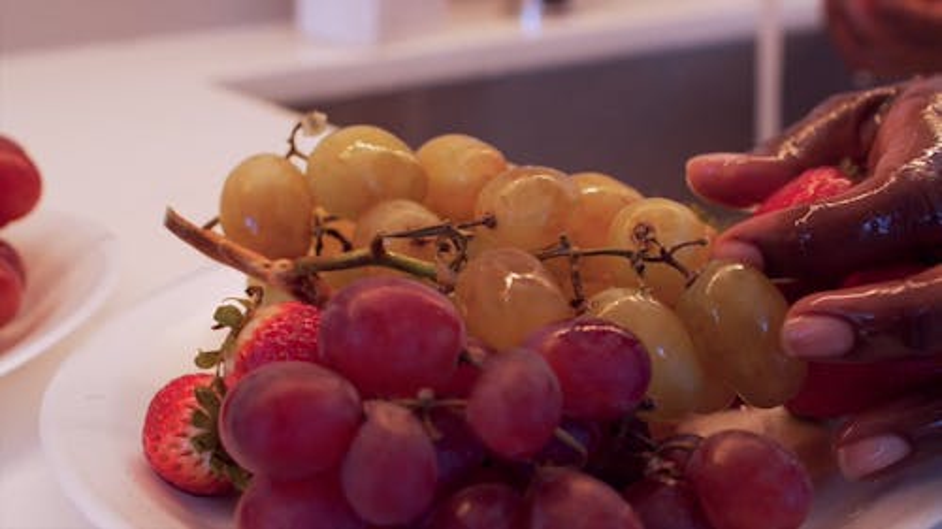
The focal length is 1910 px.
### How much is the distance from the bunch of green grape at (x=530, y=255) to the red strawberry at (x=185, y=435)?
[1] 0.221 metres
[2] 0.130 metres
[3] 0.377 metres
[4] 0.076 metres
[4] 0.076 metres

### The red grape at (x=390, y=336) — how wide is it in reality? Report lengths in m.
0.021 metres.

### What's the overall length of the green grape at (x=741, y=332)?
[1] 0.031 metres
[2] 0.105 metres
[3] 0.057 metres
[1] 0.031 metres

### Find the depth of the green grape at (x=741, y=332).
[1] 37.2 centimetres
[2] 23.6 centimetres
[1] 37.2 centimetres

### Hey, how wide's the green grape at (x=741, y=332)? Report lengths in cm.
1.9 centimetres.

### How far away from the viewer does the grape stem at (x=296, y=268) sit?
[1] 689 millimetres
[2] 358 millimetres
[2] 358 millimetres

